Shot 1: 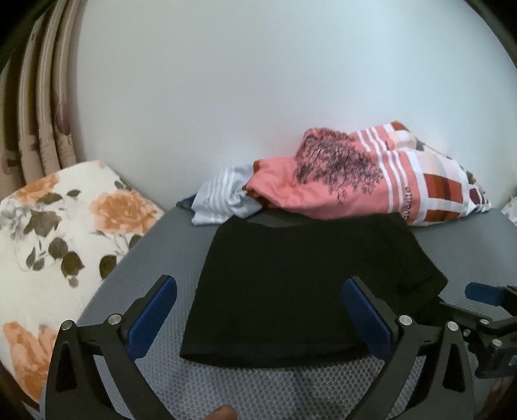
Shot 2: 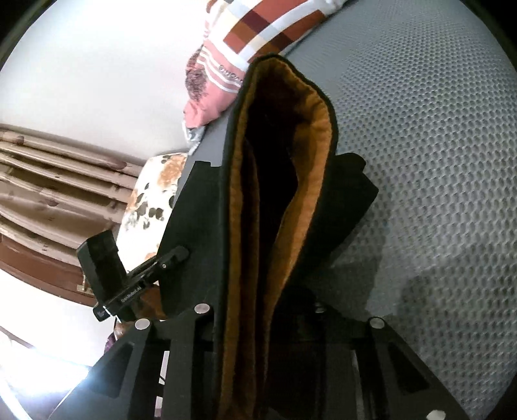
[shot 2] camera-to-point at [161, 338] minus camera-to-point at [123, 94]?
-472 mm
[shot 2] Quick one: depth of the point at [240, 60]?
271 mm
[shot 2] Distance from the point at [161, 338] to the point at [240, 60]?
390 mm
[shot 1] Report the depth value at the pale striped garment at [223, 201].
383 mm
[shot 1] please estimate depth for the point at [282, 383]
134 mm
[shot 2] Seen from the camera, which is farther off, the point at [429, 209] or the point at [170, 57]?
the point at [170, 57]
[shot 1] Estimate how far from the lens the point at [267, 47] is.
327 mm
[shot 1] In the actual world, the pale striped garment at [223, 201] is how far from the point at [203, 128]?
211 mm
